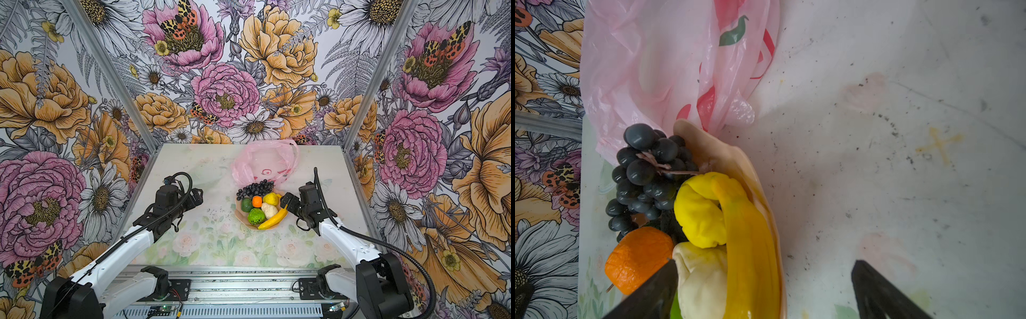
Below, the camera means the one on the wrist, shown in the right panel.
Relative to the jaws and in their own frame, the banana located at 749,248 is 0.3 in left, 0.0 in up and 0.5 in forward.
